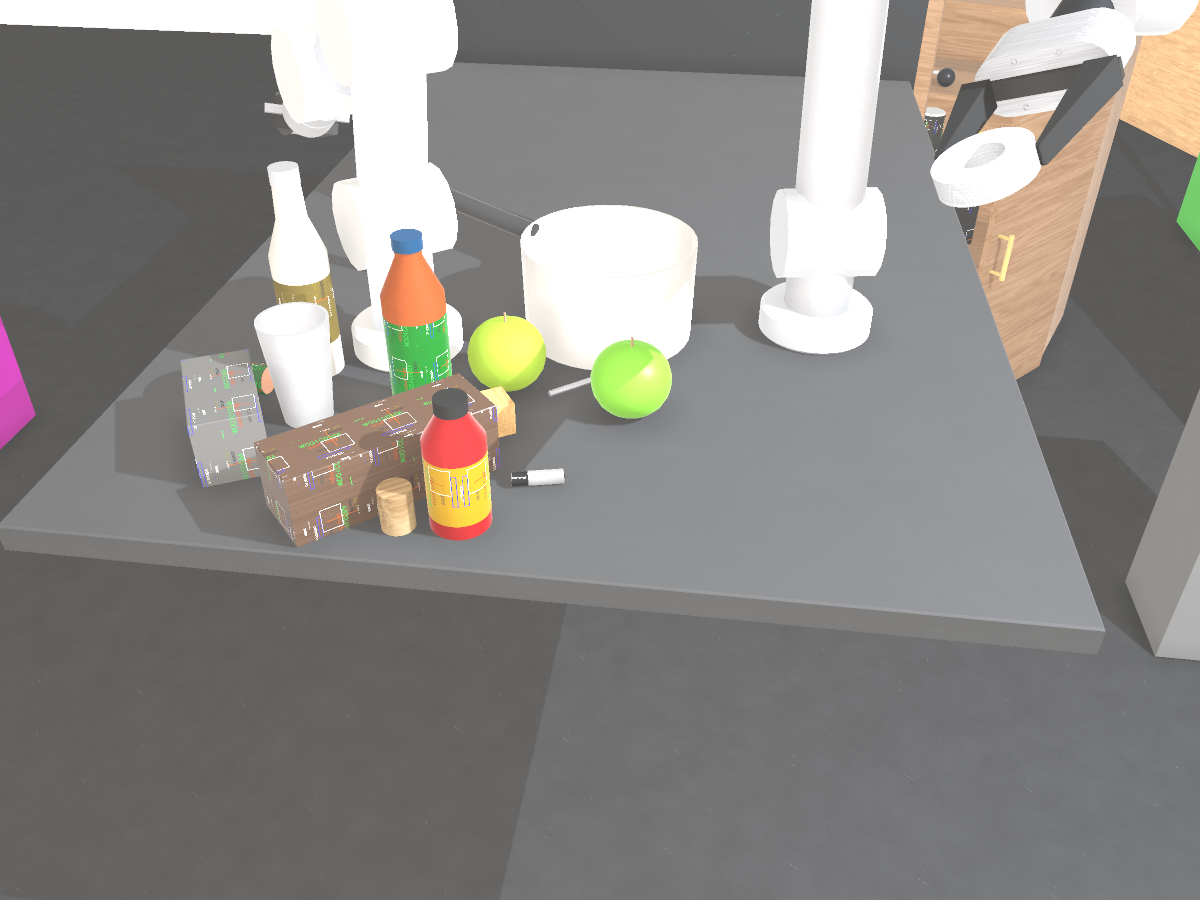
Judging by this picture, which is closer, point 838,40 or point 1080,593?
point 1080,593

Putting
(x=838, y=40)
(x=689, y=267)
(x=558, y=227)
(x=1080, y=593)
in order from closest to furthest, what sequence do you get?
(x=1080, y=593) → (x=838, y=40) → (x=689, y=267) → (x=558, y=227)

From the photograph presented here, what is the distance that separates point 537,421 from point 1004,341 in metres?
1.802

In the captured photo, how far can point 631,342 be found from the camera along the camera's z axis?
1071mm

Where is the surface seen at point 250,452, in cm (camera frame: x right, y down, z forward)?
(-33.0, 0.2, 100.3)

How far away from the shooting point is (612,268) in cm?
132.2

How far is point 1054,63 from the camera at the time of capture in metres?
0.794

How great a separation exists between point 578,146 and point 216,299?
713 millimetres

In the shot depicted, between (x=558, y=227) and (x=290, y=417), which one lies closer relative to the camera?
(x=290, y=417)

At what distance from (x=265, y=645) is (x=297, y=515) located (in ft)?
3.669

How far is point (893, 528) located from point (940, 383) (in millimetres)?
273

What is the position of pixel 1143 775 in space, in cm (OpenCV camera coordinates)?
(87.5, 52.4, 171.0)

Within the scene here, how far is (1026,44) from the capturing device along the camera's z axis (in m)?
0.807

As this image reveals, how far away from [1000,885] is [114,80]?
191.33 inches

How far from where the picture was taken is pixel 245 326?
1.266 meters

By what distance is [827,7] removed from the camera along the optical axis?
1057 millimetres

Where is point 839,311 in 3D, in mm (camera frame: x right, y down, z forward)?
(274, -159, 1217)

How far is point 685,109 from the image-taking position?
6.382ft

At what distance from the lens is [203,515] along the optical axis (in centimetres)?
97.3

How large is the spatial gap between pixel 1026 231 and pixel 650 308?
1.555m

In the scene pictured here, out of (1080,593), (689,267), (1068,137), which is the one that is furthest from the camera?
(689,267)

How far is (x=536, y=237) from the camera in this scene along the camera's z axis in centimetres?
124.5

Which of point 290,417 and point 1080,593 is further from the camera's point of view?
point 290,417
